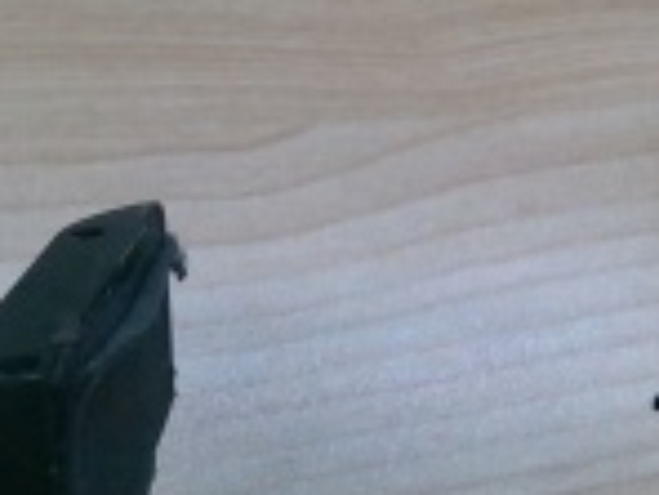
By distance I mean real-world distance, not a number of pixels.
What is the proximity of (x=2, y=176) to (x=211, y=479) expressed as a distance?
0.199 feet

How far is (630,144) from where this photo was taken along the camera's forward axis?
184 millimetres

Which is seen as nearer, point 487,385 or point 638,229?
point 487,385

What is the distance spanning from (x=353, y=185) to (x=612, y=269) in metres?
0.047

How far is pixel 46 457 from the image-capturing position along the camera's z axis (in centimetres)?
7.1

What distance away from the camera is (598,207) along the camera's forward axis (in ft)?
0.570

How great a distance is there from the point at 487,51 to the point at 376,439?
8.5 cm

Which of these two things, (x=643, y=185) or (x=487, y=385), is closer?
(x=487, y=385)

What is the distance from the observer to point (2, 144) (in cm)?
15.9

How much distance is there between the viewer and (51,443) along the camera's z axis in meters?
0.071

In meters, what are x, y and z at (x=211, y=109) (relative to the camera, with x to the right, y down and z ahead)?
(-0.021, -0.024, 0.171)

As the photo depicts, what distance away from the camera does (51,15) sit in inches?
6.93

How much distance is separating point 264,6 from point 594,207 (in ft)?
0.240

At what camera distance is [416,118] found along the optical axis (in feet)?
0.584

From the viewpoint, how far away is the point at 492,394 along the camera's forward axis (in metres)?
0.150

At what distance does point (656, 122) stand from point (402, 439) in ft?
0.284

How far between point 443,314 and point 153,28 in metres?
0.075

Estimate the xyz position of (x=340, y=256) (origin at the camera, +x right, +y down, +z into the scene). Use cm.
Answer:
(0.2, 0.1, 15.9)

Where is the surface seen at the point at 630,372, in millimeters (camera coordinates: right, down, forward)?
(49, 20, 157)

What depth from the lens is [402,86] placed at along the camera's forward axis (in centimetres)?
18.2
